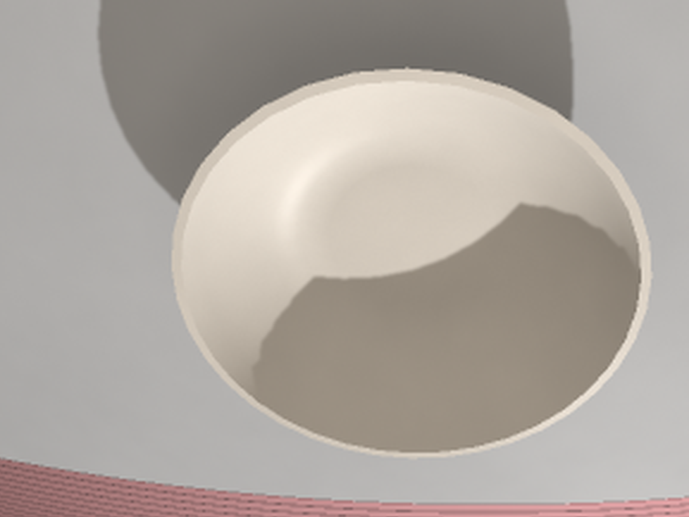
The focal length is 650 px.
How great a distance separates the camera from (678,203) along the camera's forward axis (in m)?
0.190

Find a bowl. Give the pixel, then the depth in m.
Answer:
(411, 263), 0.211 m

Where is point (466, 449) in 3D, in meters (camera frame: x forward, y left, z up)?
(0.212, -0.041, -0.065)

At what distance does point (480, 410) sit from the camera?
217 mm

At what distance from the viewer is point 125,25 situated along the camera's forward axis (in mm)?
180

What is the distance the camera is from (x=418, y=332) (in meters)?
0.227

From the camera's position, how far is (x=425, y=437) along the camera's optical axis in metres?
0.219

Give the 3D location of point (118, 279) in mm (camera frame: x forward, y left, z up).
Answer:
(237, 86, -8)

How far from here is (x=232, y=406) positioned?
0.270 m

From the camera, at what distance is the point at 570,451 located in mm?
263

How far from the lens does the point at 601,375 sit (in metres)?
0.186
